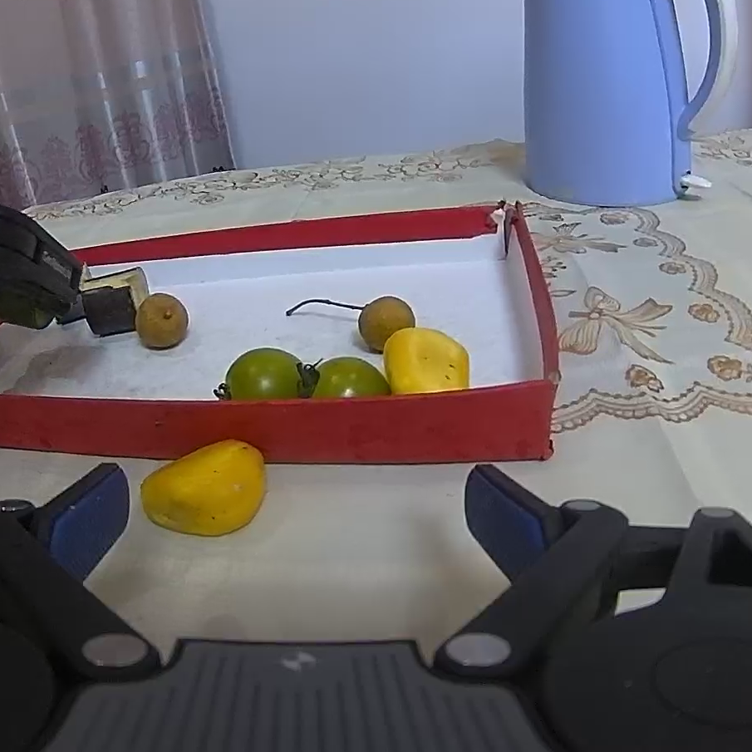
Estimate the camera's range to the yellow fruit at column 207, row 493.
~19.8cm.
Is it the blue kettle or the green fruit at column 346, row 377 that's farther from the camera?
The blue kettle.
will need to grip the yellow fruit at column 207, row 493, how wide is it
~3.0cm.
